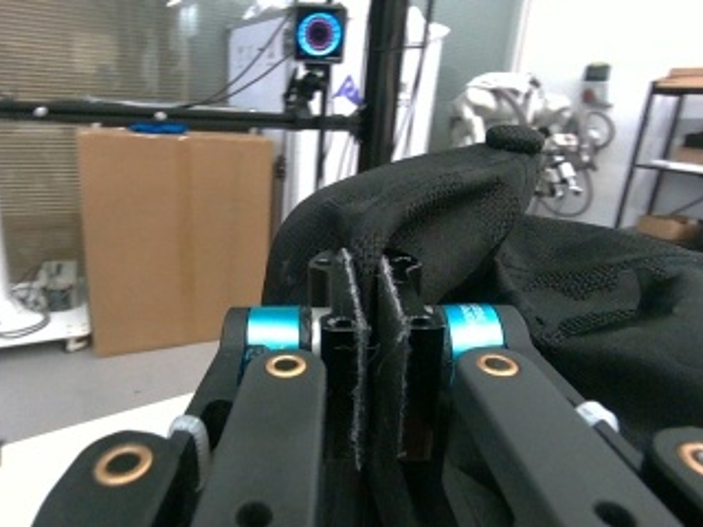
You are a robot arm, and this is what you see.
From this vantage point, how far off is the spot at (240, 189)?
around 195 centimeters
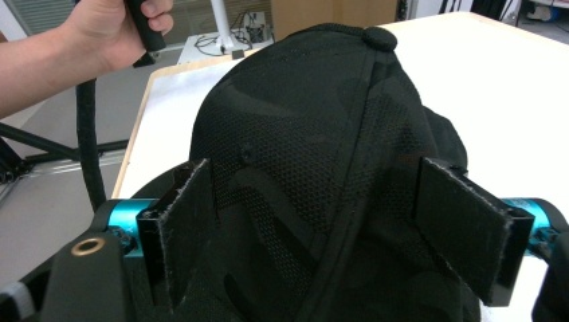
From this vantage point, how far off is the spot at (283, 231)?
around 10 centimeters
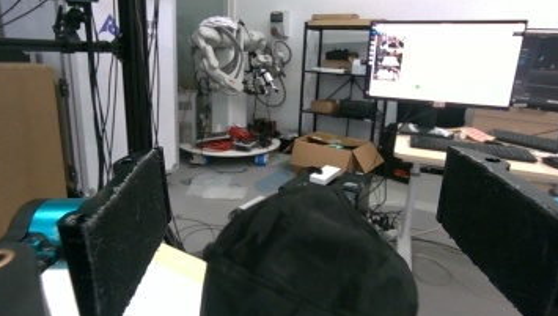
From this vantage point, how far off is the spot at (348, 283)?
around 22 centimeters
